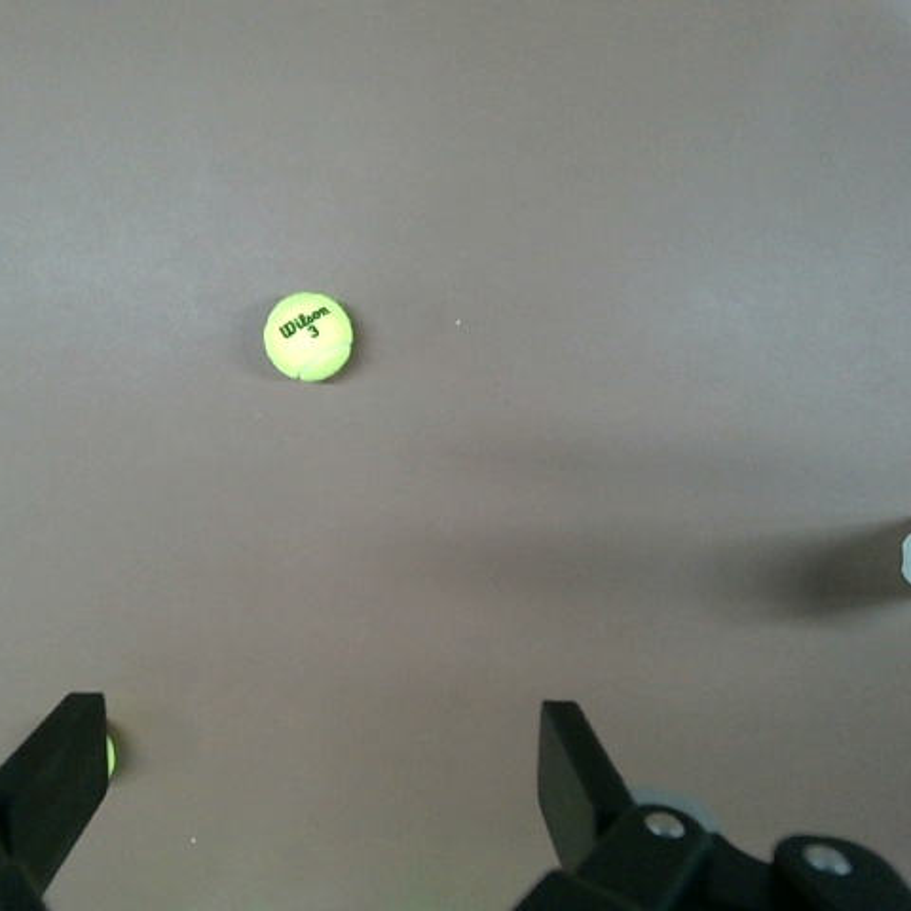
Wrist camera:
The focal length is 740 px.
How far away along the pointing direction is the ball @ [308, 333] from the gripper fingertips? 401 millimetres
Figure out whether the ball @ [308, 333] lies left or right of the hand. left
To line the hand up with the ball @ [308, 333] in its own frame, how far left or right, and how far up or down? left: 37 millimetres and up: 126 millimetres
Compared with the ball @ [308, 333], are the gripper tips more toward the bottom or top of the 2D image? bottom
